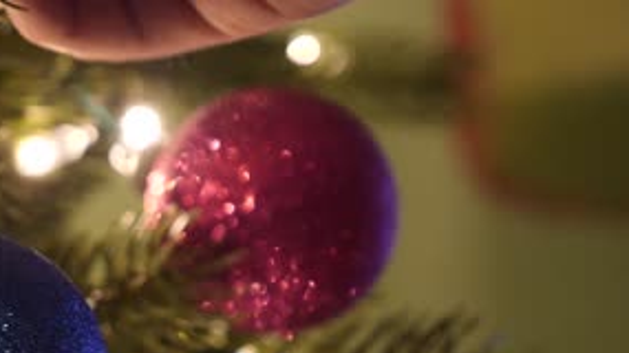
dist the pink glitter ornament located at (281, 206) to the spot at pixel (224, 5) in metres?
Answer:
0.058 metres
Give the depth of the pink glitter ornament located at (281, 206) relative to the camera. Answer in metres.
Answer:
0.461 metres
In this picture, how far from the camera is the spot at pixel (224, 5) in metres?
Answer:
0.427 metres
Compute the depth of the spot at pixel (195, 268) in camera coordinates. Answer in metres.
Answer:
0.459 metres
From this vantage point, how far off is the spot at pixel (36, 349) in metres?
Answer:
0.396 metres
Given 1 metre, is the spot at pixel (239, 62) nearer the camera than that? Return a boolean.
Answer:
true
